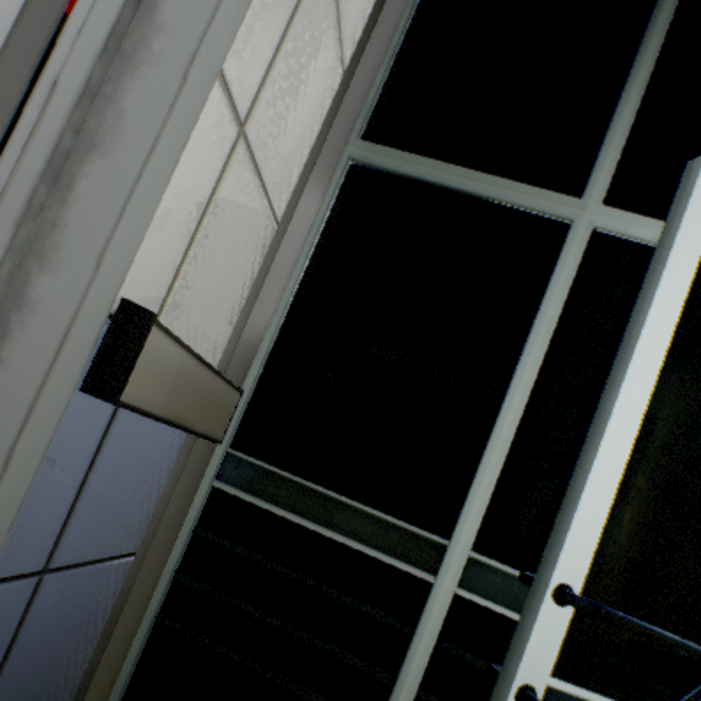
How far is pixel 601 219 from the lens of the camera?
1.82 metres

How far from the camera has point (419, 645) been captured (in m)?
1.52

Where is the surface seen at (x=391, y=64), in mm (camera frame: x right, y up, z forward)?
(115, 938, 2024)

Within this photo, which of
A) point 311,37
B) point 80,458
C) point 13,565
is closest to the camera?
point 13,565

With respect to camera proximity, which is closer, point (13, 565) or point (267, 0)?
point (13, 565)

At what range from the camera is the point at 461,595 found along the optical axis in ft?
5.17

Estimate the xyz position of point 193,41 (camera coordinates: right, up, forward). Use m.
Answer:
(-0.26, 0.49, 0.93)

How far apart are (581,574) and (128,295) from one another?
3.52 feet

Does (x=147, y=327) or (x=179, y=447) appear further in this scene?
(x=179, y=447)

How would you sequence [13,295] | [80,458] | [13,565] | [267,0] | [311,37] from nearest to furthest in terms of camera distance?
[13,295] → [13,565] → [80,458] → [267,0] → [311,37]

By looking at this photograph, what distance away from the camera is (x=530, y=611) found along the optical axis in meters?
1.18

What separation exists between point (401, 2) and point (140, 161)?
1478mm

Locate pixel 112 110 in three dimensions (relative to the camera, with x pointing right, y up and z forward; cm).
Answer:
(-39, 38, 91)

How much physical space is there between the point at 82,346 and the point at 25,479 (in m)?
0.23

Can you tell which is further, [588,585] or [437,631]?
[437,631]

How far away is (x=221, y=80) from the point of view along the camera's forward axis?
1.09m

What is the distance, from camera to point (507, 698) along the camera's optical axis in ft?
3.69

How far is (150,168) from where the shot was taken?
2.93 ft

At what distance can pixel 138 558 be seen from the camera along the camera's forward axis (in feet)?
4.65

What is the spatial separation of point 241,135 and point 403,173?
30.8 inches

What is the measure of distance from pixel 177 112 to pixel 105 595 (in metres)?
1.14

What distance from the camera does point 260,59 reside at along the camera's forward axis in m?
1.22

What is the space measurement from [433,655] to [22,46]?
1663 mm
